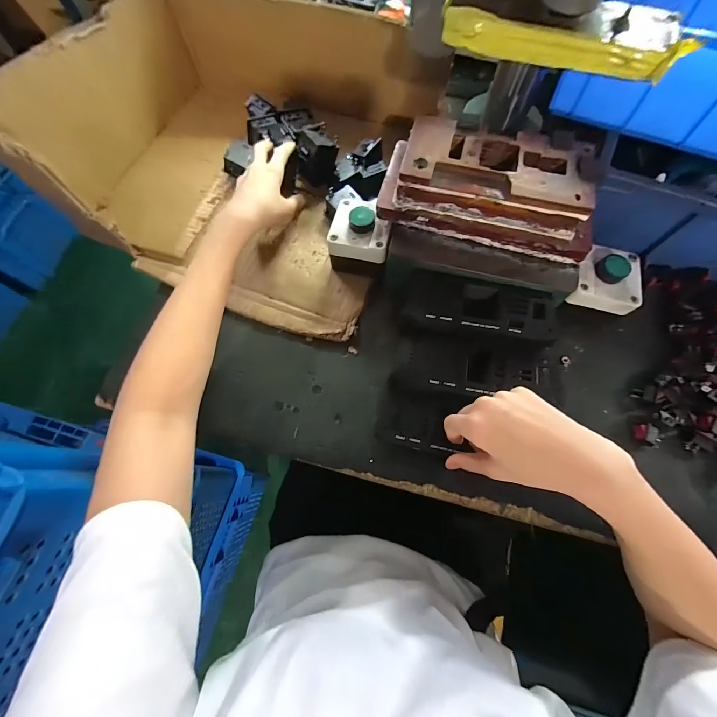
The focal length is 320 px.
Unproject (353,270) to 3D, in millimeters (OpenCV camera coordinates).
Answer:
(-6, -108, 389)

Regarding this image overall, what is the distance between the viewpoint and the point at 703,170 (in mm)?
369

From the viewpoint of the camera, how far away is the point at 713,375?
1.070ft

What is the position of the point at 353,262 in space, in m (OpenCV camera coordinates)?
(-0.006, -0.117, 0.390)

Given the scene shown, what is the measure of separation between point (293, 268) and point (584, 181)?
1.015 ft

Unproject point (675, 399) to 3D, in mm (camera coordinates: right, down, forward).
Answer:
(328, 42, 328)

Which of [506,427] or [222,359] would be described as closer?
[506,427]

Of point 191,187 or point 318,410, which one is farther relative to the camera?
point 191,187

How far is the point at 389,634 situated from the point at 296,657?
0.075 meters

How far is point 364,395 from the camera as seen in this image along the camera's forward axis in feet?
1.138

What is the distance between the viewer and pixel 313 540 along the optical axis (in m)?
0.405

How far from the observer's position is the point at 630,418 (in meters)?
0.333

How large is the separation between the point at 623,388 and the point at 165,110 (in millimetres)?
719

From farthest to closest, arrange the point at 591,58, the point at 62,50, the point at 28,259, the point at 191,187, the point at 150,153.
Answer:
1. the point at 28,259
2. the point at 191,187
3. the point at 150,153
4. the point at 62,50
5. the point at 591,58

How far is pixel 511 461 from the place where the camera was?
0.812 feet

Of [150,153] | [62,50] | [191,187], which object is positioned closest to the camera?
[62,50]

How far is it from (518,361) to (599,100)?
0.944 feet

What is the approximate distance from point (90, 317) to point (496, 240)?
4.403ft

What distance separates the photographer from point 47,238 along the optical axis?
1.156m

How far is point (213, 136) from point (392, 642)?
0.729 meters

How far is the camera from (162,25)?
0.427 m

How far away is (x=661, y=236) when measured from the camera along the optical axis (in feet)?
1.174

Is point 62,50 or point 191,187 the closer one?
point 62,50
